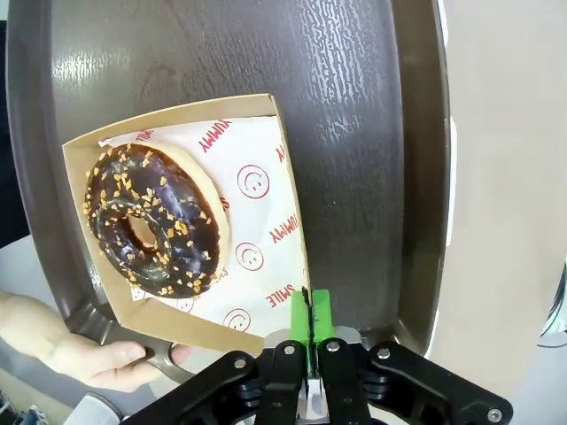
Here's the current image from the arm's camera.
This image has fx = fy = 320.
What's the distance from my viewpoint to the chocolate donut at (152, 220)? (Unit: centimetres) Maybe 15.2 centimetres.
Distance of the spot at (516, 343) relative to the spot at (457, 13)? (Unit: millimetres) roughly 532 millimetres
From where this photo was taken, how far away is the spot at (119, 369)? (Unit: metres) It's 0.229 metres away.
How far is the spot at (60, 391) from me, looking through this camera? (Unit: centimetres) Estimated at 241.8 centimetres.
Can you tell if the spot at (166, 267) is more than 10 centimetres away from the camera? Yes.
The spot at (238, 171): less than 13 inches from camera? Yes.
